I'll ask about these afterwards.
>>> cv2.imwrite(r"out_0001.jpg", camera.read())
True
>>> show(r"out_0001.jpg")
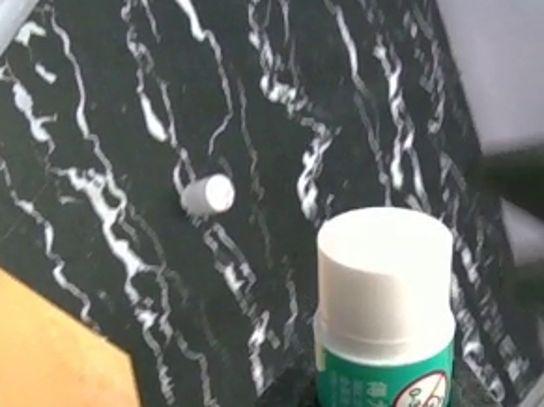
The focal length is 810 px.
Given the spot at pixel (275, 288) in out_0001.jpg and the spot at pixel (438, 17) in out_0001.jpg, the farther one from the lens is the spot at pixel (438, 17) in out_0001.jpg.
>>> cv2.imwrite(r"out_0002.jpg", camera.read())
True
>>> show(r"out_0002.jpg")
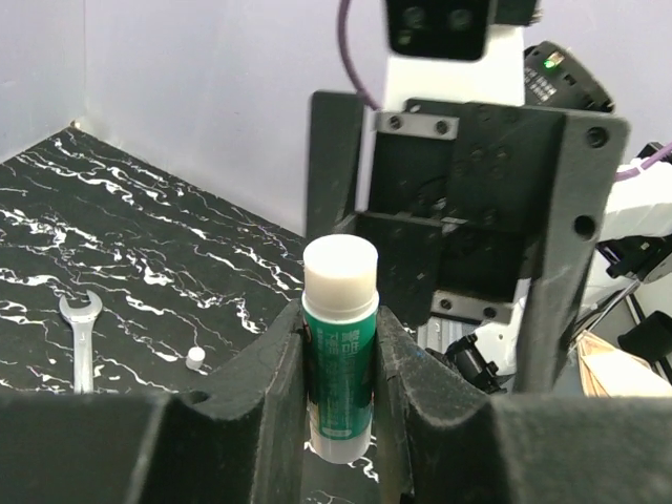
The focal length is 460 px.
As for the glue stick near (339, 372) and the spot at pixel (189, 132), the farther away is the spot at pixel (189, 132).
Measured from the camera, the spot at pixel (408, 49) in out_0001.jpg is 26.2 inches away.
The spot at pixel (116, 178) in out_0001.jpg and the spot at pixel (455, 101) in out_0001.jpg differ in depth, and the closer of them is the spot at pixel (116, 178) in out_0001.jpg.
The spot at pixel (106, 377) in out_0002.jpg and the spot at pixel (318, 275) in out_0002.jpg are 20.2 inches apart.
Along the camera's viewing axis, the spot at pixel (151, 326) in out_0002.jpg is 23.4 inches out.
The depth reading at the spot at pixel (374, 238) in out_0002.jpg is 7.9 inches.
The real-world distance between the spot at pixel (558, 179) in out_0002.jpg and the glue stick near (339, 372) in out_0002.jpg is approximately 4.2 inches.
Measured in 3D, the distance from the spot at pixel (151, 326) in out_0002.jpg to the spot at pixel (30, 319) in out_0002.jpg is 5.2 inches.
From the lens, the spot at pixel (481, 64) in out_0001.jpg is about 28.9 inches away.
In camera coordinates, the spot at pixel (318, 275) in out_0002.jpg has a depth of 4.0 inches.
